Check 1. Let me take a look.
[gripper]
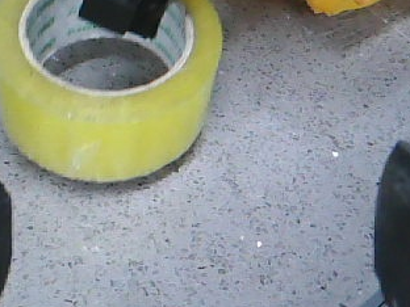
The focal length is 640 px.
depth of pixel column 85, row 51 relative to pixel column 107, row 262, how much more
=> about 7.6 cm
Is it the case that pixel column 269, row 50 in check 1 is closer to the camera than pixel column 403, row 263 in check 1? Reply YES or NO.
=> NO
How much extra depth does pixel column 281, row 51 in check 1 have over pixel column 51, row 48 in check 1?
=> about 5.4 cm
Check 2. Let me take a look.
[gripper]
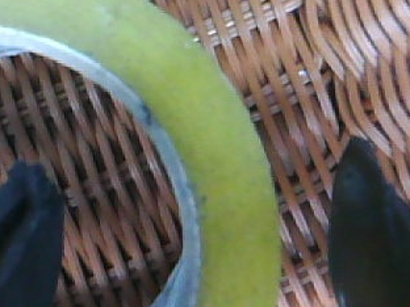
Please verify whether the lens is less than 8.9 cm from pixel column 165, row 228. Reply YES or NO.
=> NO
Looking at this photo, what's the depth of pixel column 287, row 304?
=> about 17.5 cm
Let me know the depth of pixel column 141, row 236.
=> about 17.7 cm
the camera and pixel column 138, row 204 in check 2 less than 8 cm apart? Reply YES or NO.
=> NO
